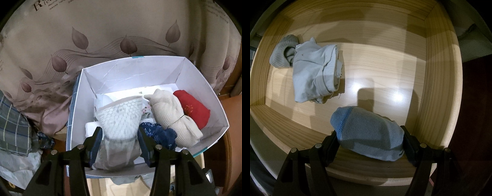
> Which is farther from the spot the photo was taken from, pixel (56, 112) or pixel (86, 103)?
Options: pixel (86, 103) | pixel (56, 112)
pixel (56, 112)
> Estimate depth: pixel (128, 24).
Options: 8.4 cm | 3.8 cm | 39.9 cm | 18.3 cm
18.3 cm
> What distance separates the white box at pixel (196, 78) from the camera?
Options: 17.8 cm | 33.2 cm
17.8 cm
